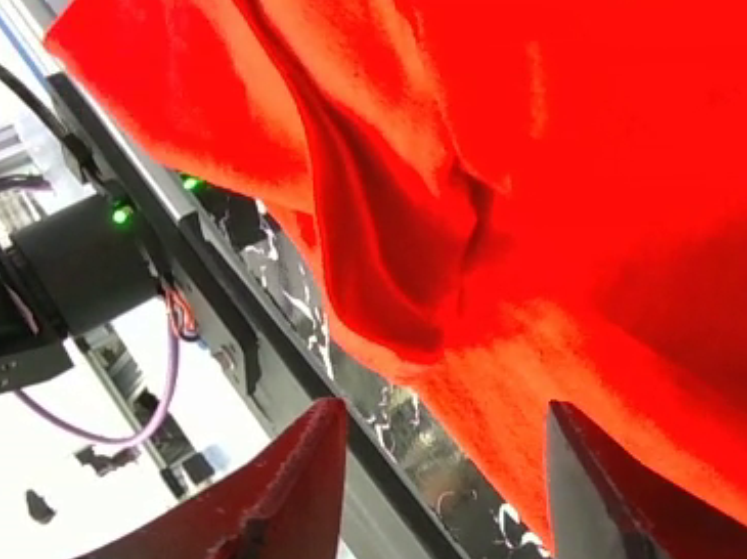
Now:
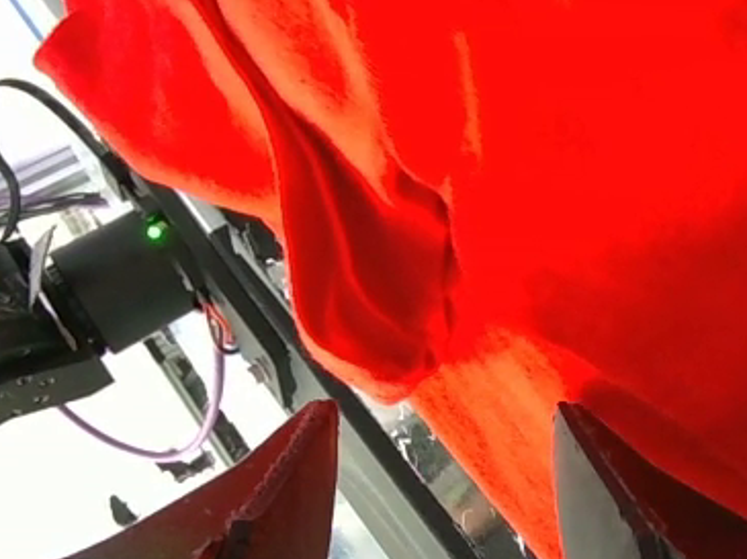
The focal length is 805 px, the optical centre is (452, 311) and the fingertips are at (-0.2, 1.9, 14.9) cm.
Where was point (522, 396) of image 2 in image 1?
[530, 379]
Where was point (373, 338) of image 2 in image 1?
[394, 321]
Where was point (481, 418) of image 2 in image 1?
[483, 400]
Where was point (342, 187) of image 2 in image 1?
[372, 178]
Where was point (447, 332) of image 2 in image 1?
[456, 318]
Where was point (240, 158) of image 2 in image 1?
[258, 147]
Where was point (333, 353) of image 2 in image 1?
[358, 334]
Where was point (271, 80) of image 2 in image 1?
[313, 74]
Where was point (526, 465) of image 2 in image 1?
[527, 445]
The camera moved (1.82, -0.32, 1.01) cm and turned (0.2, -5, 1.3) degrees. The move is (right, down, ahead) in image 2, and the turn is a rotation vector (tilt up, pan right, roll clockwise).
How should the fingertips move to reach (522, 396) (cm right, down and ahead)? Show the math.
Same point in image 1: (530, 379)
Lens distortion: small
Without the rotation = (530, 379) rotated by (-0.2, 5, -1.3) degrees = (603, 380)
Shift in x = 603 - 522 = 81 px
Pixels from centre = 603 - 452 = 151 px
Depth = (focal length · move right - pixels from centre · move ahead) / shift = (805 · 1.82 - 151 · 1.01) / 81 = (1465.1 - 152.51) / 81 = 1312.59 / 81 = 16.2 cm
Right of the camera = (x - centre x) · depth / focal length = (522 - 452) · 16.2 / 805 = 1.4 cm
Down from the camera = (y - centre y) · depth / focal length = (396 - 311) · 16.2 / 805 = 1.7 cm
From the fingertips = (right, down, depth) - fingertips = (1.4, 1.7, 16.2) - (-0.2, 1.9, 14.9) = (1.6, -0.2, 1.3) cm
If I closed now, would that point be between the fingertips? maybe
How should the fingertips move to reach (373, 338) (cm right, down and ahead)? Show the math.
Same point in image 1: (394, 321)
Lens distortion: small
Without the rotation = (394, 321) rotated by (-0.2, 5, -1.3) degrees = (465, 324)
Shift in x = 465 - 373 = 92 px
Pixels from centre = 465 - 452 = 13 px
Depth = (focal length · move right - pixels from centre · move ahead) / shift = (805 · 1.82 - 13 · 1.01) / 92 = (1465.1 - 13.13) / 92 = 1451.97 / 92 = 15.8 cm
Right of the camera = (x - centre x) · depth / focal length = (373 - 452) · 15.8 / 805 = -1.6 cm
Down from the camera = (y - centre y) · depth / focal length = (338 - 311) · 15.8 / 805 = 0.5 cm
From the fingertips = (right, down, depth) - fingertips = (-1.6, 0.5, 15.8) - (-0.2, 1.9, 14.9) = (-1.4, -1.4, 0.9) cm
If I closed now, would that point be between the fingertips? no
